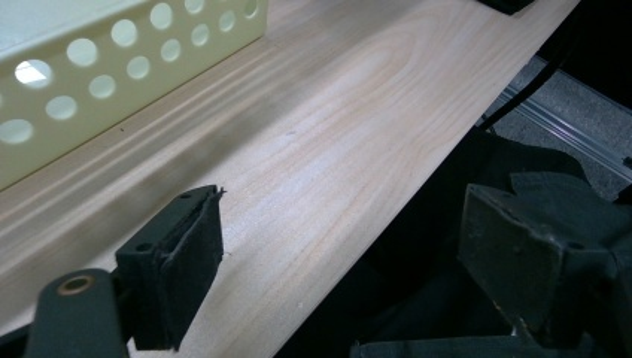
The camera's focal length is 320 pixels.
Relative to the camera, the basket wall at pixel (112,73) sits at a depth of 11.6 cm.
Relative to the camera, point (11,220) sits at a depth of 11.1 cm.
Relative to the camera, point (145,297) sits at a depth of 6.1 cm.
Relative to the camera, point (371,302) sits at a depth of 22.5 cm.
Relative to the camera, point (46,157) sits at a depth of 11.8 cm.
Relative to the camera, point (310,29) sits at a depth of 18.5 cm.
